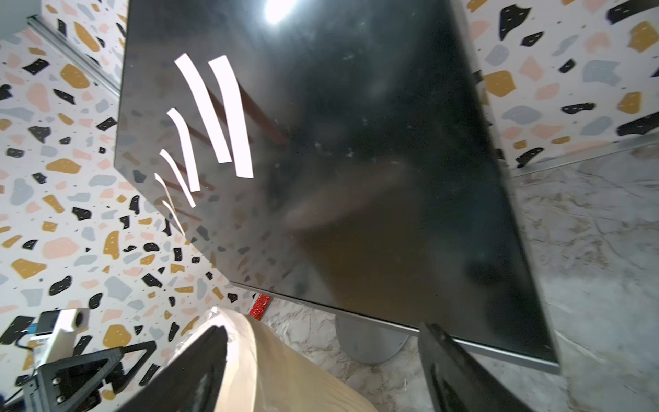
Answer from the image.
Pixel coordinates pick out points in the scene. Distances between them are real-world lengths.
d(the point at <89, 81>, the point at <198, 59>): 867 mm
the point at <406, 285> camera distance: 204 mm
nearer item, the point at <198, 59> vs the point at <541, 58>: the point at <198, 59>
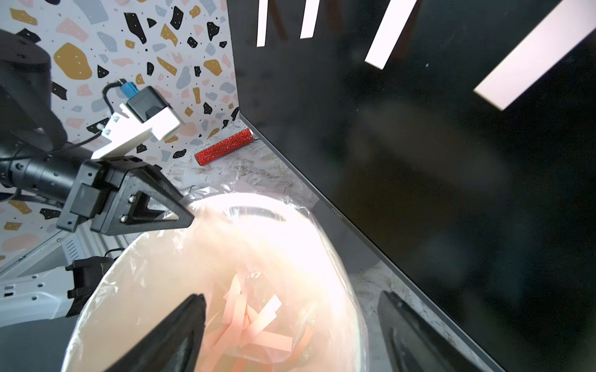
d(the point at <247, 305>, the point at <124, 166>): 280 mm
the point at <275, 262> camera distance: 322 mm
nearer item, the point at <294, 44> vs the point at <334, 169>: the point at <294, 44>
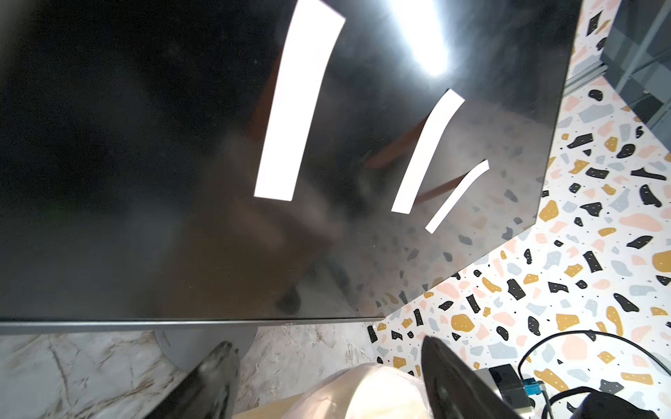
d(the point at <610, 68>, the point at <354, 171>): 946 mm
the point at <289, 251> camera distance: 200 mm
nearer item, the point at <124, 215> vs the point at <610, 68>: the point at <124, 215>
